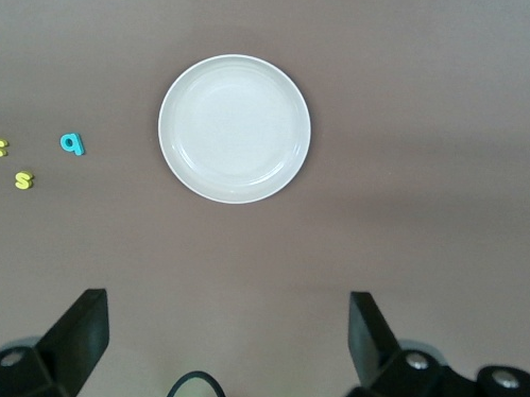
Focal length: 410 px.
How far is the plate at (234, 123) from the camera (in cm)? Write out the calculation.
Physical span ≈ 19.8 cm
Opposite edges: (158, 128), (309, 128)
Span in pixels = 309 − 158 = 151 px
Depth = focal length × physical span ÷ span in pixels = 410 × 19.8 ÷ 151 = 53.8 cm
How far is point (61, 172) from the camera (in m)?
0.58
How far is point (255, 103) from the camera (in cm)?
54.5
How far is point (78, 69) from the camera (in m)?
0.55
